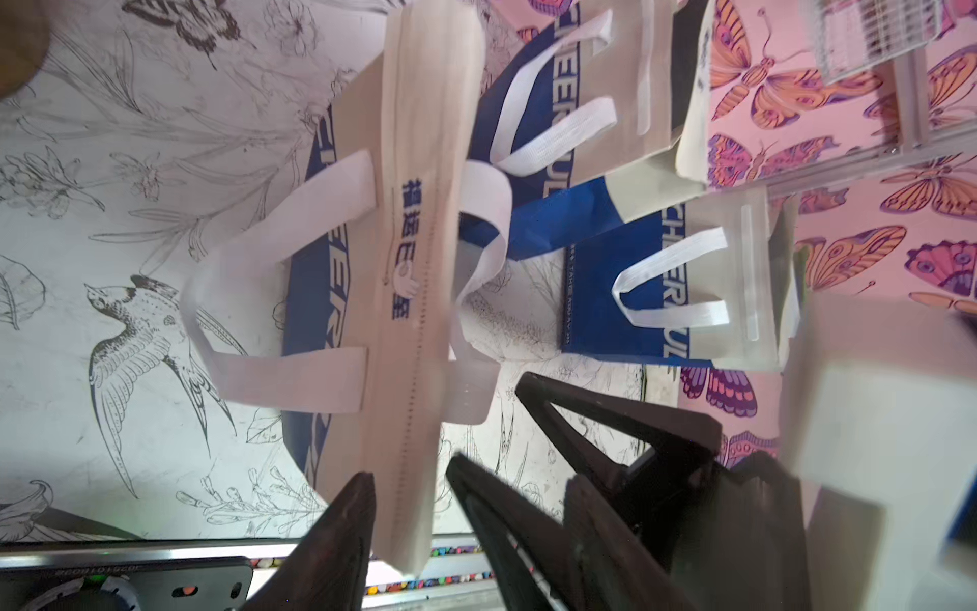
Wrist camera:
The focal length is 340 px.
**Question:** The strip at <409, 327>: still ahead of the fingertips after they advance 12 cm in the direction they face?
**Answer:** No

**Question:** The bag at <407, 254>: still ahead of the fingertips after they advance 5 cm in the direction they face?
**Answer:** Yes

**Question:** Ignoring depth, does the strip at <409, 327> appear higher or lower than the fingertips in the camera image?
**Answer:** Higher

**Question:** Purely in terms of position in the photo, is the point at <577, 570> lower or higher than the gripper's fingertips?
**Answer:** Lower

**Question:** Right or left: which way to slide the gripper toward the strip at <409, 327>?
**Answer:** left

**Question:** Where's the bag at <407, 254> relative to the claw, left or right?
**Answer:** left

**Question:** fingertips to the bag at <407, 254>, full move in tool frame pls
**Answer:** Left: 2.6 cm; up: 4.1 cm; forward: 7.0 cm

